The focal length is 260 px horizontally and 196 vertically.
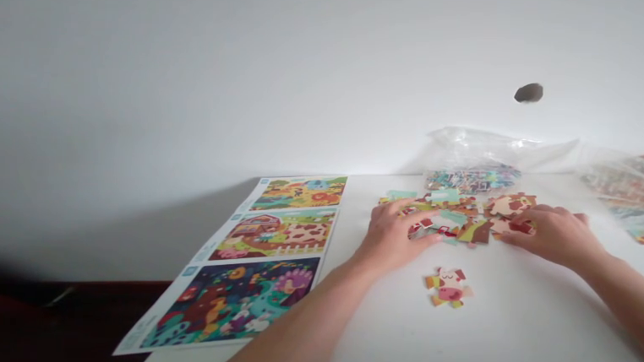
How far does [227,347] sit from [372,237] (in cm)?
19.4

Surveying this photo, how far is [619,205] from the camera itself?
0.854 feet

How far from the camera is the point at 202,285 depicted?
414 mm

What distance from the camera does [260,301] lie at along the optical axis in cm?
36.2

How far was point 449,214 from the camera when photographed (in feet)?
1.219

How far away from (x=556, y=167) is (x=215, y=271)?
1.887 ft

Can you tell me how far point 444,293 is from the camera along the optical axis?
0.283m

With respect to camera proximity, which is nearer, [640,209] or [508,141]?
[640,209]

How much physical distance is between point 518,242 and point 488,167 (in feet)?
0.711

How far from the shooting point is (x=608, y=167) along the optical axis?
0.893 ft

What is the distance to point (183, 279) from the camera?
0.433m

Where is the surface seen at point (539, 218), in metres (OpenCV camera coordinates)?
(0.260, 0.064, 0.259)

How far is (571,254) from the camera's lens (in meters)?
0.207

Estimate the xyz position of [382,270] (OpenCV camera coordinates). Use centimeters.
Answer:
(6.6, 13.7, 30.6)

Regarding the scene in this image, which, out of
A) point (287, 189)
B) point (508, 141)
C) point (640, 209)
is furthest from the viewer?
point (287, 189)

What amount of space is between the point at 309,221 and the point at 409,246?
193 mm

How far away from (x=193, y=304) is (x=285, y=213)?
0.599 feet

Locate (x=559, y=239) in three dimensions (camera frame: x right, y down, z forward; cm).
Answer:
(25.5, 9.1, 22.4)

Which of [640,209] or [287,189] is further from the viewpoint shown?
[287,189]

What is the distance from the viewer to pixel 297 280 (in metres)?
0.372

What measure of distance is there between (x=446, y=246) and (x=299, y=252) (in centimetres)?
20.5

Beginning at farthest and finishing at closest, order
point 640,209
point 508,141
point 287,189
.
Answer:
1. point 287,189
2. point 508,141
3. point 640,209
